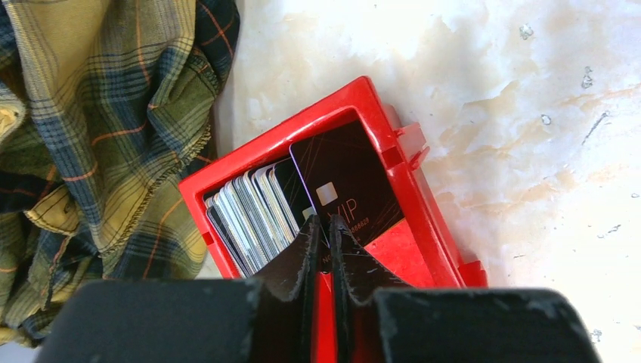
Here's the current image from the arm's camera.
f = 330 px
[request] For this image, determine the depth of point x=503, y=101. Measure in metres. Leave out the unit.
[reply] 0.179
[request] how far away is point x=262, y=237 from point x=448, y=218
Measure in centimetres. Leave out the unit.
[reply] 11.7
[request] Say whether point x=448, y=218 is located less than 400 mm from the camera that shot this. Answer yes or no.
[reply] Yes
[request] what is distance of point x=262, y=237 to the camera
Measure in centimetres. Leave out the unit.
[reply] 16.0
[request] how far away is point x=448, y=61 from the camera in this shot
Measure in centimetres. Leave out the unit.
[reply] 18.5
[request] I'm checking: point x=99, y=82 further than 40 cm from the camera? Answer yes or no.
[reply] No
